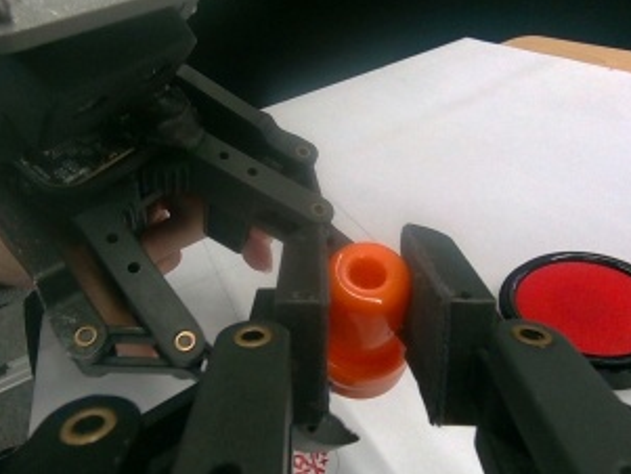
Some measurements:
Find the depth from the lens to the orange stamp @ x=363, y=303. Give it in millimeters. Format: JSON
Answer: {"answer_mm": 87}
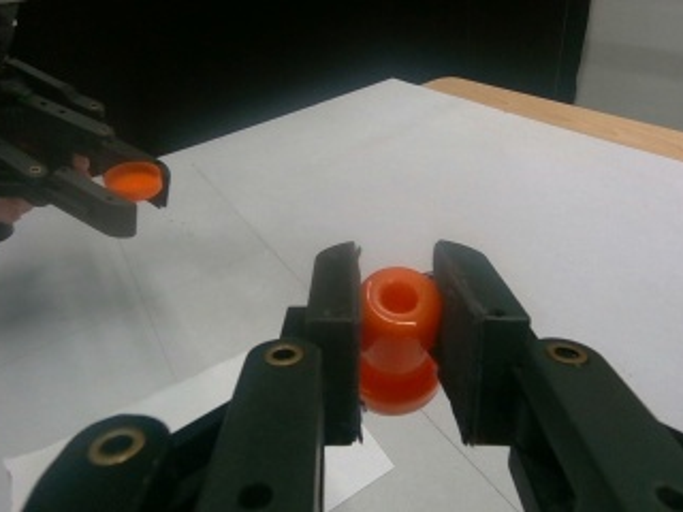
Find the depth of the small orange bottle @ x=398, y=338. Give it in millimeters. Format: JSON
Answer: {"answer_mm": 90}
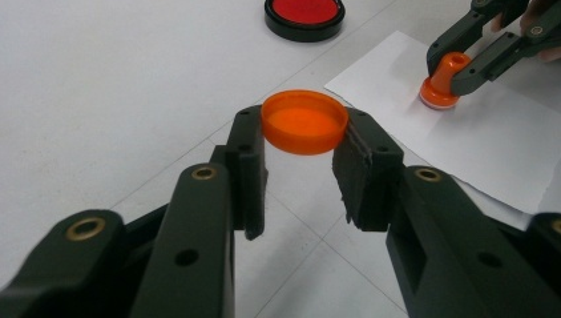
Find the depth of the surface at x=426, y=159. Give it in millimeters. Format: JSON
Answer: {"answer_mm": 181}
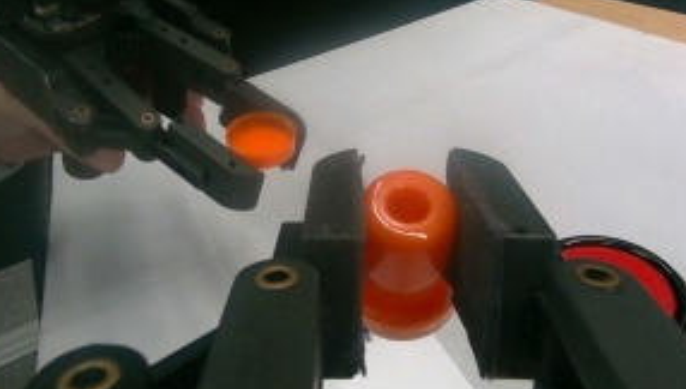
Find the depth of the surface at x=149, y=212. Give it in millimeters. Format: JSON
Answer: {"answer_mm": 360}
